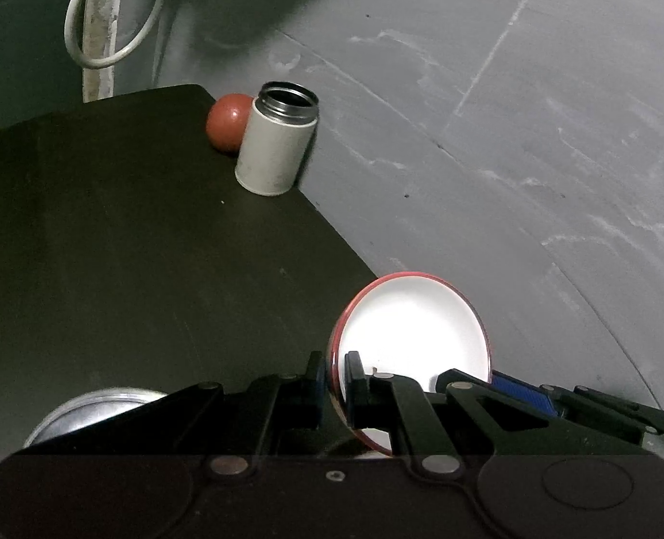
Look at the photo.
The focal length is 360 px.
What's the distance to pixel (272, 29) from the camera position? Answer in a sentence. Pixel (272, 29) is at a depth of 34.3 centimetres.
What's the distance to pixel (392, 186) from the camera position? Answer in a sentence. Pixel (392, 186) is at a depth of 31.4 centimetres.
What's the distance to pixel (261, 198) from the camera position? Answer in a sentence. Pixel (261, 198) is at a depth of 37.1 centimetres.
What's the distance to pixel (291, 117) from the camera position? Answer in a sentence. Pixel (291, 117) is at a depth of 31.3 centimetres.
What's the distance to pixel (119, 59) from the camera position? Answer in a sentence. Pixel (119, 59) is at a depth of 47.4 centimetres.
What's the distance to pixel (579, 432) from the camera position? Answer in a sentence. Pixel (579, 432) is at a depth of 6.1 centimetres.
